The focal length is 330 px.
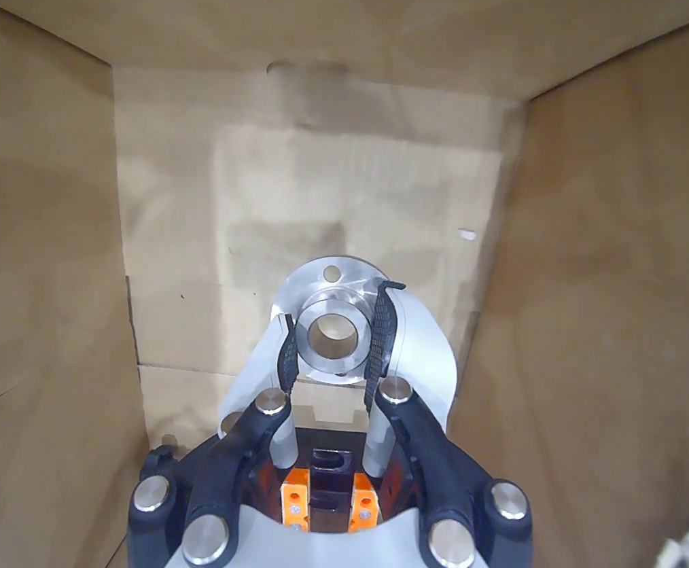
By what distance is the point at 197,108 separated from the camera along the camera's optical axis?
0.175 m

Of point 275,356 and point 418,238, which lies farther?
point 418,238

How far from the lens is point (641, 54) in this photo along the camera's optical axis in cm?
9.9

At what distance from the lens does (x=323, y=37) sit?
123 millimetres

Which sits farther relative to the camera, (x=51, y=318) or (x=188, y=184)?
(x=188, y=184)

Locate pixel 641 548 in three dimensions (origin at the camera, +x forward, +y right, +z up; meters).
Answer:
(0.080, 0.080, -0.070)

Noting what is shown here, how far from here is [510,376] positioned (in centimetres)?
16.0

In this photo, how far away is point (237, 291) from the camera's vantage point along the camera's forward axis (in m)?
0.203

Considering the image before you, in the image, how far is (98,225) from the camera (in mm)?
174

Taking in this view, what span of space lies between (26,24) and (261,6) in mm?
101

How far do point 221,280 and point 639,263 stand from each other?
195mm

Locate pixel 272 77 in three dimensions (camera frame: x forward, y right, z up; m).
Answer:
(0.170, -0.037, 0.105)

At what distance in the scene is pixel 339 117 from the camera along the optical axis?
0.575 feet

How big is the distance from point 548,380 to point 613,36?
0.395 ft

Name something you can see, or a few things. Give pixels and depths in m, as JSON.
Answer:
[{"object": "round metal flange", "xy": [331, 280], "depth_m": 0.126}]

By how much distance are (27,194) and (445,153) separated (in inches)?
7.77

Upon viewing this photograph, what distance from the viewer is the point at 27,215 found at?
0.427 feet

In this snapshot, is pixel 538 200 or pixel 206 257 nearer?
pixel 538 200
